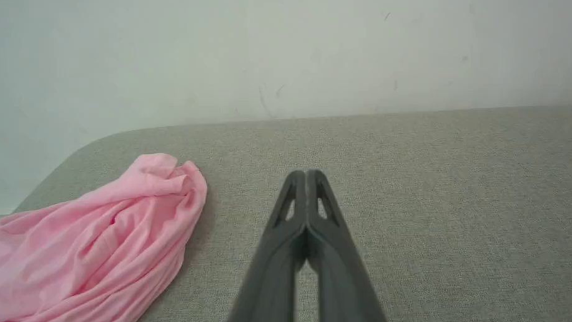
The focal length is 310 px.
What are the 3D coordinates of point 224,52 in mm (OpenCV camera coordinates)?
(-113, -197, 559)

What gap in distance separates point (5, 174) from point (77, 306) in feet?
2.621

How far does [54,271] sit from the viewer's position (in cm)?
23.2

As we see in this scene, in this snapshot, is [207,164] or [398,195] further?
[207,164]

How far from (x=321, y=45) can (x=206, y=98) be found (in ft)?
0.824

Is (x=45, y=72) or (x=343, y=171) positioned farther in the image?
(x=45, y=72)

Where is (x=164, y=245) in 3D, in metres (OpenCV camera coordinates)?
(-0.093, 0.064, 0.251)

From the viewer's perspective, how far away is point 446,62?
21.10 inches

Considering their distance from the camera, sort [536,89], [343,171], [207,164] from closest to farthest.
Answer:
1. [343,171]
2. [207,164]
3. [536,89]

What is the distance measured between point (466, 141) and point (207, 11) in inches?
17.82

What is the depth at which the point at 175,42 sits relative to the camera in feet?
1.817

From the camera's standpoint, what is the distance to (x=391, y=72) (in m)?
0.556

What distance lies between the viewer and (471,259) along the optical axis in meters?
0.236

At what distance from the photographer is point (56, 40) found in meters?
0.567

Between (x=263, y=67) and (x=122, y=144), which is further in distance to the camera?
(x=263, y=67)

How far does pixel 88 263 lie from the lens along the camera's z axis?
0.763 feet

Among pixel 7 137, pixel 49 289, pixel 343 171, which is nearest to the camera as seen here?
pixel 49 289

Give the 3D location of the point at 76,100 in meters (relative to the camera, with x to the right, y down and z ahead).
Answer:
(-0.423, -0.123, 0.646)

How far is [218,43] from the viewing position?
0.549 meters

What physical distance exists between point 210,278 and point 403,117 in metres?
0.334

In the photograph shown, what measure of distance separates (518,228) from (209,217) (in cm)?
28.3

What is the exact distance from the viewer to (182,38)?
1.799 feet
